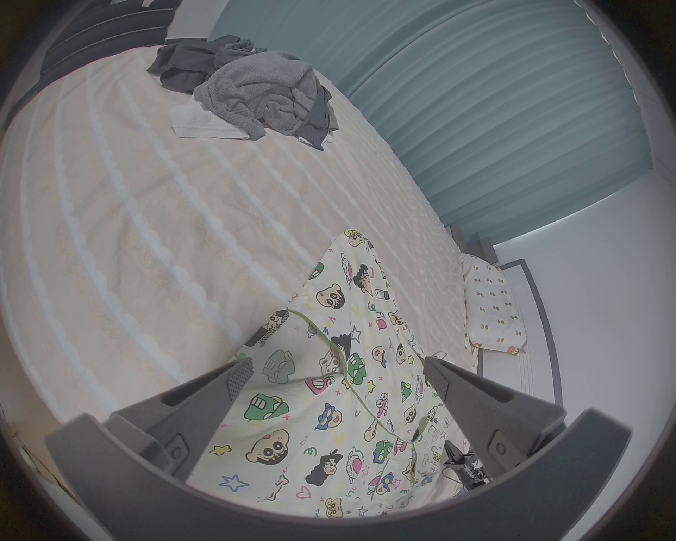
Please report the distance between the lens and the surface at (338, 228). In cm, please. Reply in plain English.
The distance from the camera to the surface at (338, 228) is 36.9 centimetres.

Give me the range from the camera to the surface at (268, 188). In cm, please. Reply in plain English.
Relative to the camera, the surface at (268, 188) sits at a depth of 28.4 centimetres.

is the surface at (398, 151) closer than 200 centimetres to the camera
Yes

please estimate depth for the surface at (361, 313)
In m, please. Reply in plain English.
Measured from the camera, the surface at (361, 313) is 0.318 metres away.

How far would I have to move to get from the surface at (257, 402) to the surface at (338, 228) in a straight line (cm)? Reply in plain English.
The straight-line distance between the surface at (257, 402) and the surface at (338, 228) is 32.1 centimetres.

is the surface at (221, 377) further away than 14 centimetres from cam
No

